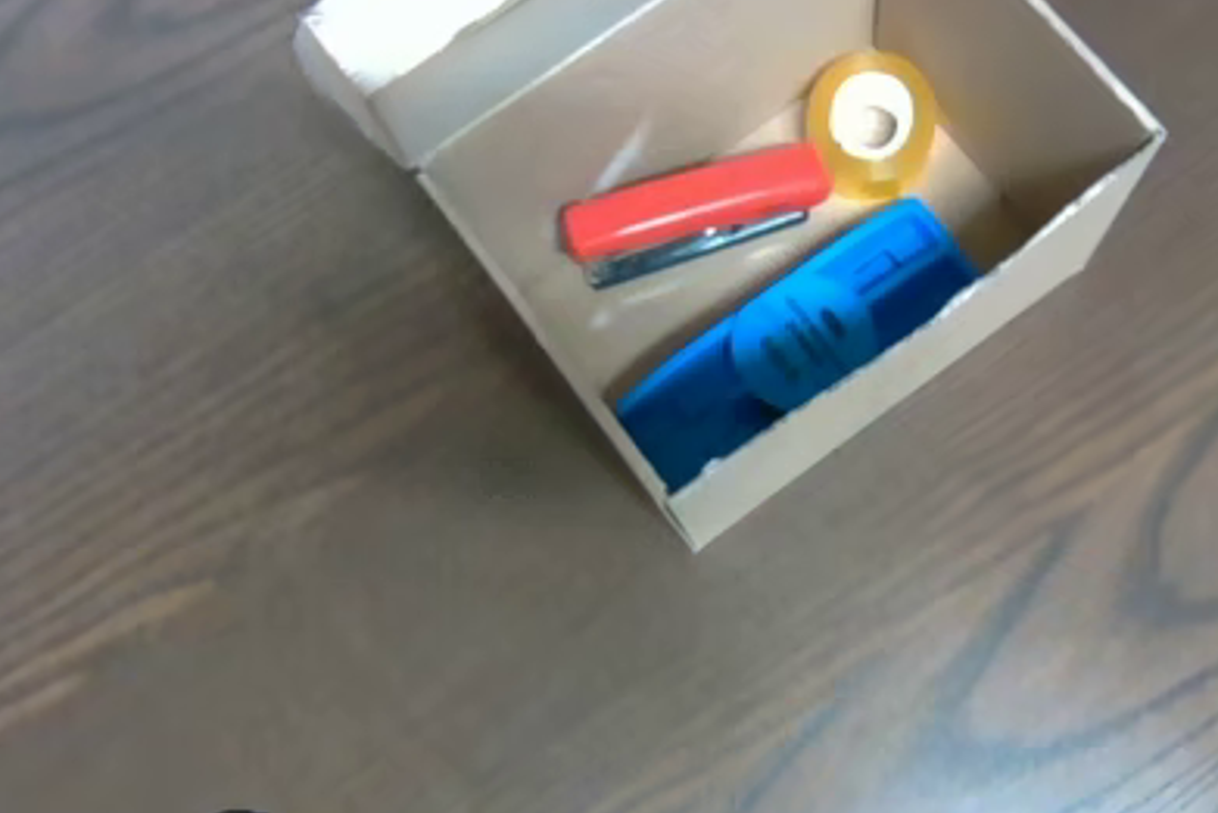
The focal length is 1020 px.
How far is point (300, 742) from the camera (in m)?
0.381
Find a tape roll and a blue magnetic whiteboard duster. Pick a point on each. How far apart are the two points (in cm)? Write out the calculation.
Tape roll: at (870, 116), depth ≈ 39.8 cm
Blue magnetic whiteboard duster: at (876, 281), depth ≈ 37.3 cm
Gap across the image ≈ 7.1 cm
Depth gap = 39.8 − 37.3 = 2.5 cm
Total distance = √(gap across the image² + depth gap²) = √(7.1² + 2.5²) = 7.5 cm
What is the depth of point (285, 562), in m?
0.396
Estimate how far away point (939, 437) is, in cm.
38.9
